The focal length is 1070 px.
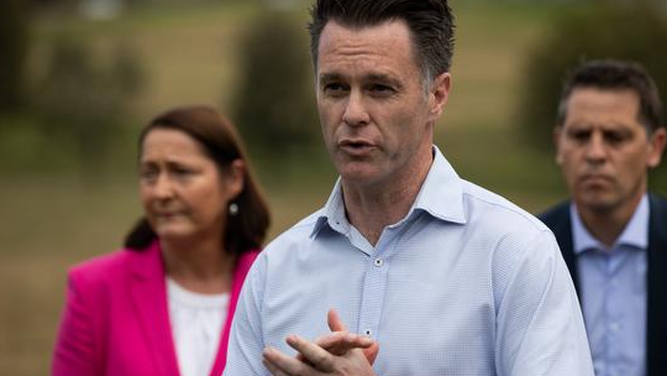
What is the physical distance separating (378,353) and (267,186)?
12363mm

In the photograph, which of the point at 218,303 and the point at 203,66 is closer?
the point at 218,303

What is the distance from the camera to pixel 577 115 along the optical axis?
4.26 m

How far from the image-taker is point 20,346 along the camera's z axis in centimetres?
1325

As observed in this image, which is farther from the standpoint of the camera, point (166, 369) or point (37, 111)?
point (37, 111)

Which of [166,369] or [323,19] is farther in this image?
[166,369]

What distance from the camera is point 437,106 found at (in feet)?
8.07

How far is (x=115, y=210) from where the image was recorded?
48.7 ft

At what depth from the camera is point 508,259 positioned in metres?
2.25

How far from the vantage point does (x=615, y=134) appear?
13.8 ft

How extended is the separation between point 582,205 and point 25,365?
10196mm

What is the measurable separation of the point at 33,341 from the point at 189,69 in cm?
442

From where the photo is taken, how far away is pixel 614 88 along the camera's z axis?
428 centimetres

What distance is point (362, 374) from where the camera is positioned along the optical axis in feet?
7.22

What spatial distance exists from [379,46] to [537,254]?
556 mm

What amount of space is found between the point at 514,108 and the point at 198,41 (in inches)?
183

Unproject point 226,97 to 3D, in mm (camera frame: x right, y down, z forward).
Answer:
(-1498, -1273, 14957)

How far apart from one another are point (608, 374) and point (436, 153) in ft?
5.23

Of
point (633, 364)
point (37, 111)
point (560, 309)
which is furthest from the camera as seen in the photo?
point (37, 111)

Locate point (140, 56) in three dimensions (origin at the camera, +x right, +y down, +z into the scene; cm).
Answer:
(-275, -187, 1518)

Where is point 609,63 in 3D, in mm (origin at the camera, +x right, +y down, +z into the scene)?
(1137, -511, 4389)

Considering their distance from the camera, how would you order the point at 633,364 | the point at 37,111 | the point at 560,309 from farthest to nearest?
the point at 37,111
the point at 633,364
the point at 560,309

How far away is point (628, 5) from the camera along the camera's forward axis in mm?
15623
